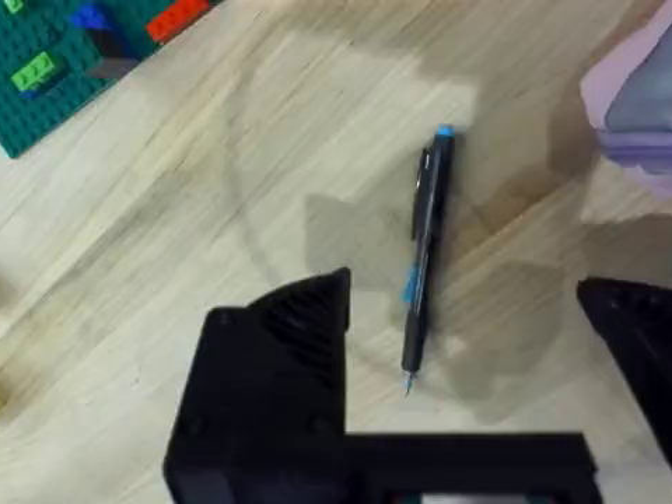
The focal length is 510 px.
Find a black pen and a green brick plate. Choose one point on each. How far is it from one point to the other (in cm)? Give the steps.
Black pen: at (424, 259), depth ≈ 25.9 cm
Green brick plate: at (32, 56), depth ≈ 27.3 cm
Difference in the image plane ≈ 23.4 cm
Depth difference = 27.3 - 25.9 = 1.4 cm
Straight-line distance = √(difference in the image plane² + depth difference²) = √(23.4² + 1.4²) = 23.4 cm
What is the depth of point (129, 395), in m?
0.34
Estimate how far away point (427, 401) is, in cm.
29.5
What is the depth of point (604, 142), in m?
0.21
